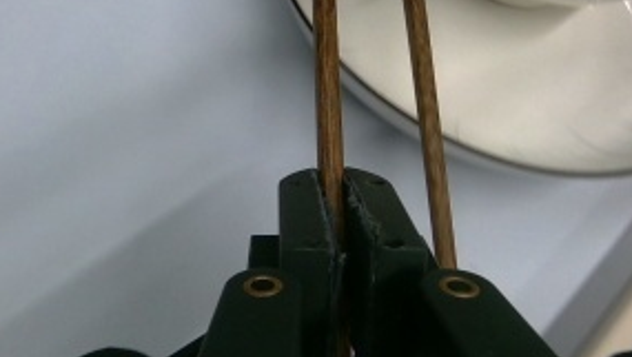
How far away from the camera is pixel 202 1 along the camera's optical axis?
0.183 metres

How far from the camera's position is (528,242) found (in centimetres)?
16.9

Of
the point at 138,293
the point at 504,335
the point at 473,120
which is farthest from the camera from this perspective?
the point at 473,120

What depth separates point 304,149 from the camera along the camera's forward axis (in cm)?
16.6

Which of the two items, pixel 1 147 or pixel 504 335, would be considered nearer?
pixel 504 335

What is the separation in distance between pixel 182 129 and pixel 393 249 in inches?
4.14

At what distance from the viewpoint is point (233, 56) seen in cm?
17.5

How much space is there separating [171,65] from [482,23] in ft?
0.411

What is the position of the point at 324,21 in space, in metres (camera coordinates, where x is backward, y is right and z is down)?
(-0.119, 0.002, -0.039)

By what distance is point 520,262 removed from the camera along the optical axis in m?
0.165

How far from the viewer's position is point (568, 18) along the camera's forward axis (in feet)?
0.684

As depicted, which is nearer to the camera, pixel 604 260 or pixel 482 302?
pixel 482 302

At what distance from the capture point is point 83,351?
0.420 ft

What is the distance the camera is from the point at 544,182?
18.1 centimetres

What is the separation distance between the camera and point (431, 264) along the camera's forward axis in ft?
0.260

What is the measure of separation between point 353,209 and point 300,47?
0.356 ft

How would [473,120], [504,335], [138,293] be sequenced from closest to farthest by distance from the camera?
[504,335], [138,293], [473,120]

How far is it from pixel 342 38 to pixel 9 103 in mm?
117

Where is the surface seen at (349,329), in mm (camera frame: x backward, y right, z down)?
(-89, 6, 28)

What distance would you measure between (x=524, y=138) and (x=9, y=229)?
173 millimetres

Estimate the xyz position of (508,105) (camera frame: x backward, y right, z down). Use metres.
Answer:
(-0.187, 0.073, -0.028)

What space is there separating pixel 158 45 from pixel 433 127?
4.13 inches

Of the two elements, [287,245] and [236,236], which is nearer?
[287,245]
